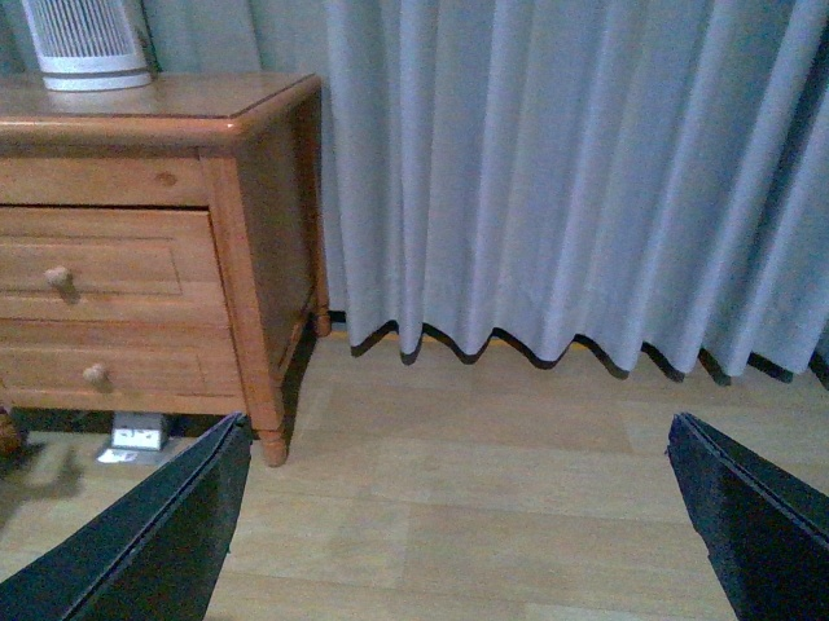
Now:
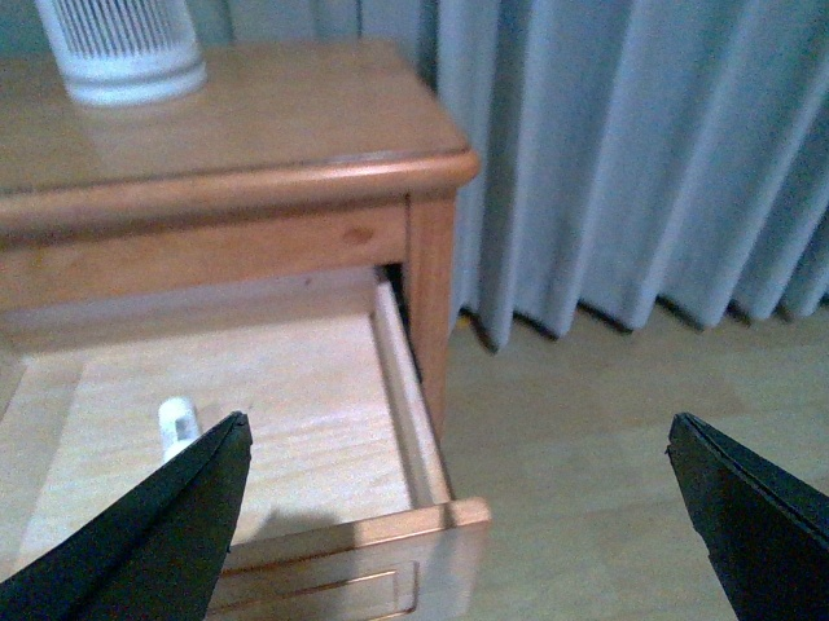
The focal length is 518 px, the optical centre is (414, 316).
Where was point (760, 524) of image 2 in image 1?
on the gripper
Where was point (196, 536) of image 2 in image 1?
on the gripper
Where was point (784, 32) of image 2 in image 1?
out of view
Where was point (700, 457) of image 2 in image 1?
on the gripper
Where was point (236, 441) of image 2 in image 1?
on the gripper
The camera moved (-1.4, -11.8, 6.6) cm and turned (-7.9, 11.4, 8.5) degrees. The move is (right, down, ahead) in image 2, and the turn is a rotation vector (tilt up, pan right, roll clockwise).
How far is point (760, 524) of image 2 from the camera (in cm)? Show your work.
In image 1: it moves with the camera, so can't triangulate
Depth ≈ 7.8 cm
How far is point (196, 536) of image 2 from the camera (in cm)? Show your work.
In image 1: it moves with the camera, so can't triangulate
Depth ≈ 8.1 cm
